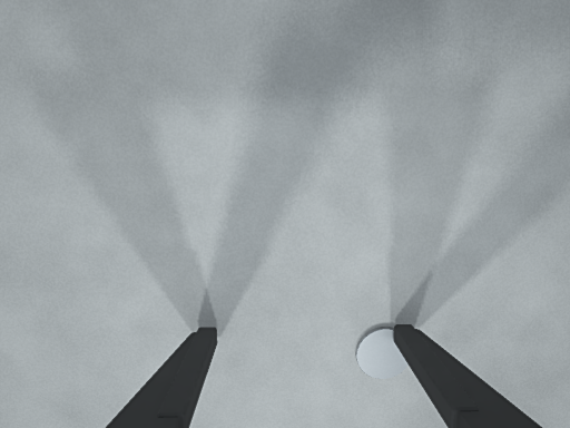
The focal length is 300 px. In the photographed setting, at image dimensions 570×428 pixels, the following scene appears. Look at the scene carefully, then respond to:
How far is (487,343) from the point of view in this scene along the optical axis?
12.1 centimetres

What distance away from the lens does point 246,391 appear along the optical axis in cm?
12.3

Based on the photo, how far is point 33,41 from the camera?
3.79 inches

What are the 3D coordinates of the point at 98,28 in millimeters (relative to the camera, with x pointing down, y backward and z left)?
(-60, -96, 60)

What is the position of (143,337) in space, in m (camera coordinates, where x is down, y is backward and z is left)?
(0.048, -0.117, 0.056)

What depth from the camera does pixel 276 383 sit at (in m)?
0.122

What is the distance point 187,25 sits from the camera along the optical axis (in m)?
0.097

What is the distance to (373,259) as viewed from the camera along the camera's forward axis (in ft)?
0.371

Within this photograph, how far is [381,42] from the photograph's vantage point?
9.9 centimetres

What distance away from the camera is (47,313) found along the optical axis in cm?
11.4

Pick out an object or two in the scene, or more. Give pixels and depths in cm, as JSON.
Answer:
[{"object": "coin", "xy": [380, 353], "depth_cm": 11.8}]
